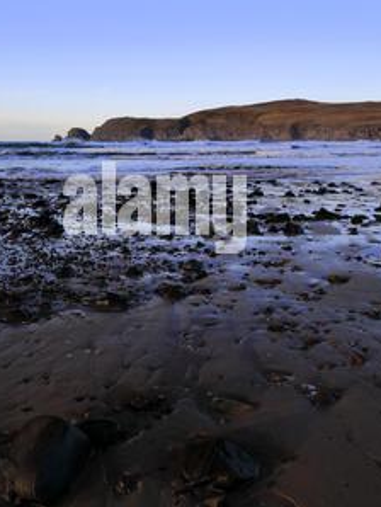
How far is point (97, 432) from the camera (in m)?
3.64
